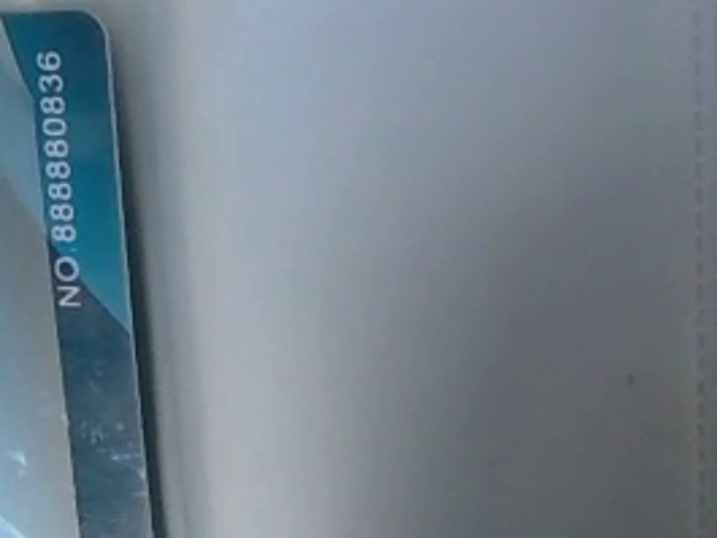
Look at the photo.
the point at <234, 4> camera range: 0.108 metres
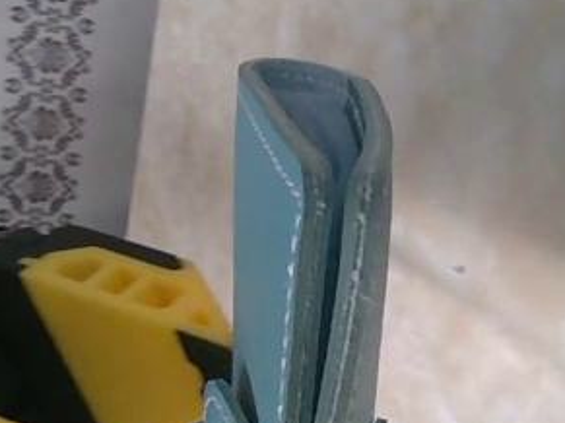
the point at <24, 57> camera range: 0.677 metres
